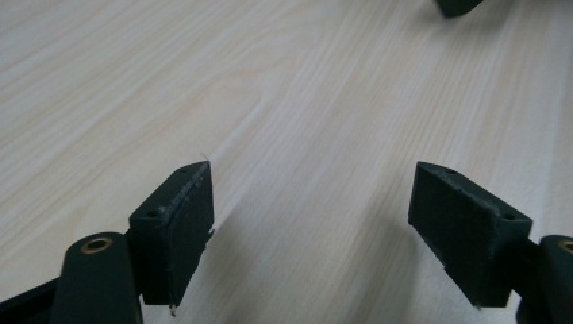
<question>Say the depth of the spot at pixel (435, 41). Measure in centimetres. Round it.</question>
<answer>Roughly 16 centimetres from the viewpoint.</answer>
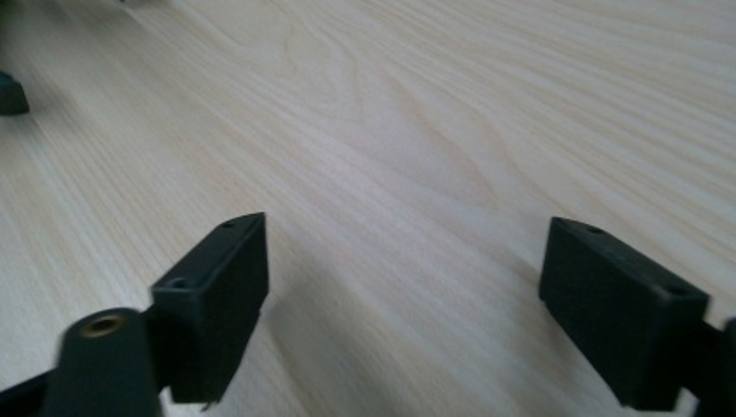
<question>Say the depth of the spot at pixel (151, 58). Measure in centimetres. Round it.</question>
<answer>Roughly 16 centimetres from the viewpoint.</answer>
